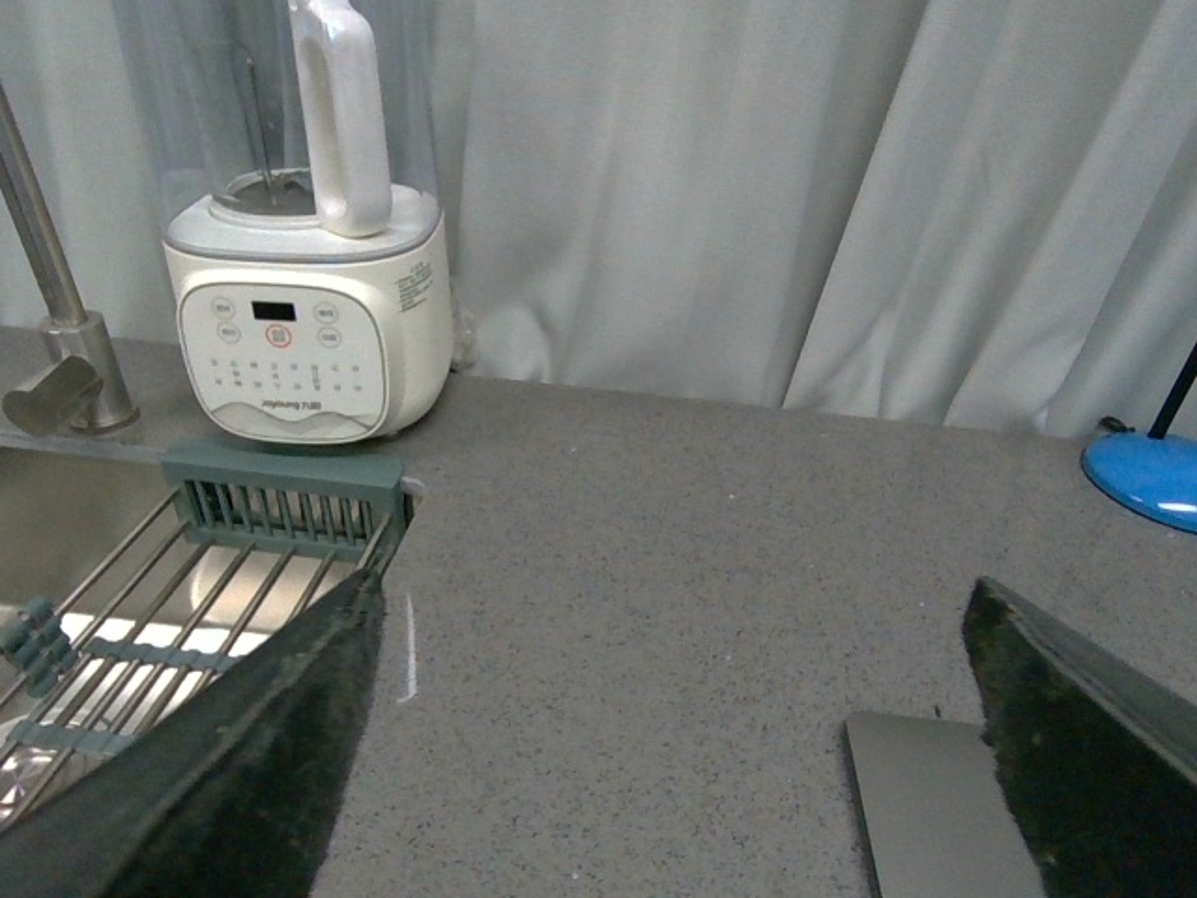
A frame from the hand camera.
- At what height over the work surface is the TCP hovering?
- 285 mm
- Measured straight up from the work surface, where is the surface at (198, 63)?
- 278 mm
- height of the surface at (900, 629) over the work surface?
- 0 mm
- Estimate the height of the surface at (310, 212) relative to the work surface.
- 185 mm
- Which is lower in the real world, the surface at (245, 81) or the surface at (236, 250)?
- the surface at (236, 250)
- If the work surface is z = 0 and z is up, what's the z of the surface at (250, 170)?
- 201 mm
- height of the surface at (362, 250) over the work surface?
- 172 mm
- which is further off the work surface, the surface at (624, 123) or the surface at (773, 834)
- the surface at (624, 123)
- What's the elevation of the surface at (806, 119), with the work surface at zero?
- 265 mm
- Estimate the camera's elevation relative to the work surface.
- 356 mm
